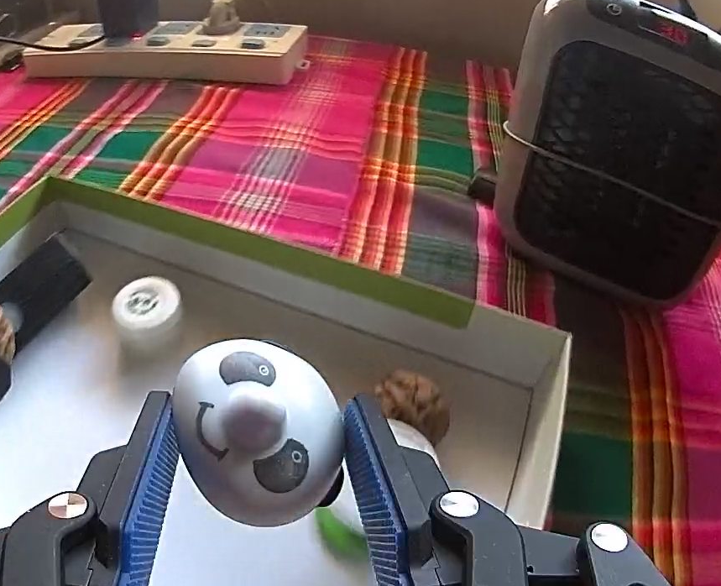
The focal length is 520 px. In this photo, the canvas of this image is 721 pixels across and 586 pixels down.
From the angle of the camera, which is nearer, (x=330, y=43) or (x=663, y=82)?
(x=663, y=82)

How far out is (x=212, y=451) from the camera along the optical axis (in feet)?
0.332

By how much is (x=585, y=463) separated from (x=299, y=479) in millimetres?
128

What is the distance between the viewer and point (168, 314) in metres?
0.181

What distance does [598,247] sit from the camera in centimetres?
21.6

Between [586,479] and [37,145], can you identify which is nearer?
[586,479]

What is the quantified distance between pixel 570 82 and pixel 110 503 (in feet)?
0.668

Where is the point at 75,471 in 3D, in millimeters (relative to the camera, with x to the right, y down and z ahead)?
(-97, 64, 153)

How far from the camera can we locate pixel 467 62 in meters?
0.426

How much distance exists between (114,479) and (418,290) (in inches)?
5.00

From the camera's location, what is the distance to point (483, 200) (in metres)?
0.283

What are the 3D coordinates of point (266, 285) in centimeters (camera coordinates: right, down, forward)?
(-3.8, -0.3, 20.7)

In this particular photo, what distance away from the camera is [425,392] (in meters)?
0.166

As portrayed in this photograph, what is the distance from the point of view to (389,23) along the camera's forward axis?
0.466m

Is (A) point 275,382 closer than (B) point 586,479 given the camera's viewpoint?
Yes

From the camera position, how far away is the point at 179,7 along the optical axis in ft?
1.623

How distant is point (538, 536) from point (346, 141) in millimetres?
271

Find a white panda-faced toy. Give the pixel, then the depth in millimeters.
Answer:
(257, 432), 101 millimeters
